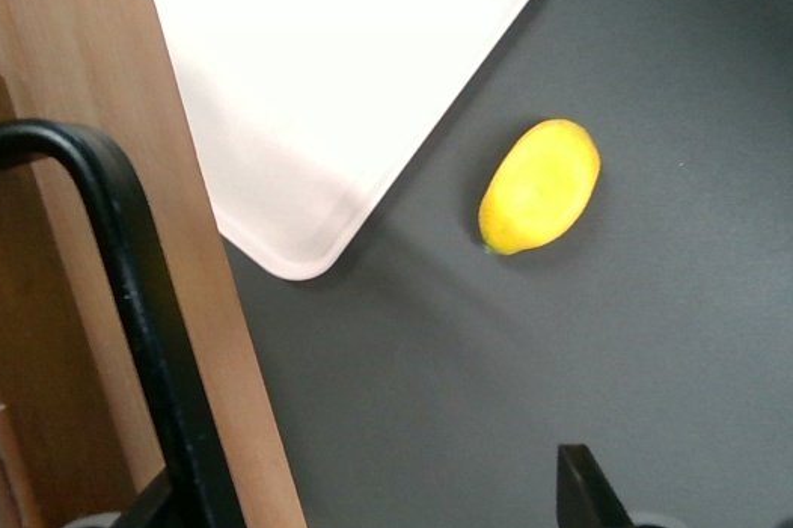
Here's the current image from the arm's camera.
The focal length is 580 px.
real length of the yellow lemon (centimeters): 8.6
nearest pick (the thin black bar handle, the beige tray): thin black bar handle
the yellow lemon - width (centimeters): 5.4
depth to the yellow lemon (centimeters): 32.8
